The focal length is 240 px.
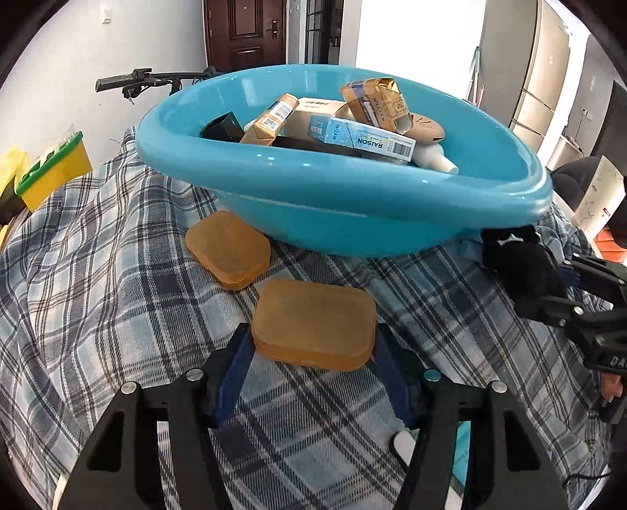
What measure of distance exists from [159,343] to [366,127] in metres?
0.213

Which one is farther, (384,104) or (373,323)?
(384,104)

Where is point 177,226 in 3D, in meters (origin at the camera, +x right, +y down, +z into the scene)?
(-0.107, -0.030, 0.167)

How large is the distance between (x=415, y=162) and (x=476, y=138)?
0.084m

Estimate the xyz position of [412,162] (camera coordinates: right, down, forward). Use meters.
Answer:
(0.117, -0.121, 0.249)

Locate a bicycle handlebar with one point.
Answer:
(130, 79)

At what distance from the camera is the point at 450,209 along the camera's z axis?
0.204ft

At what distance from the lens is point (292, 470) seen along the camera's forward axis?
87 millimetres

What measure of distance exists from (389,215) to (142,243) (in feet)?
0.548

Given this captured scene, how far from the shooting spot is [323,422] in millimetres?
103

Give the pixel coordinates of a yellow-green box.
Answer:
(51,177)

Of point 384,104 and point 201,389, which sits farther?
point 384,104

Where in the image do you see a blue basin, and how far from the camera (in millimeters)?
(353, 212), 64 millimeters

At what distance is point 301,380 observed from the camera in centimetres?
11.6

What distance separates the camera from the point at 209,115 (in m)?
0.196

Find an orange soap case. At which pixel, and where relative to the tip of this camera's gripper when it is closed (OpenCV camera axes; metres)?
(314, 324), offset (0.001, -0.008, -0.023)

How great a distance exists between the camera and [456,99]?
0.211m

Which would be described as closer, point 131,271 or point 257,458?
point 257,458

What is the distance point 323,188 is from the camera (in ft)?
0.202

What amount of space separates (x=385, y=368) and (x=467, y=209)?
7.0 centimetres

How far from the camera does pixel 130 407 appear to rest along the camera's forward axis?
50mm
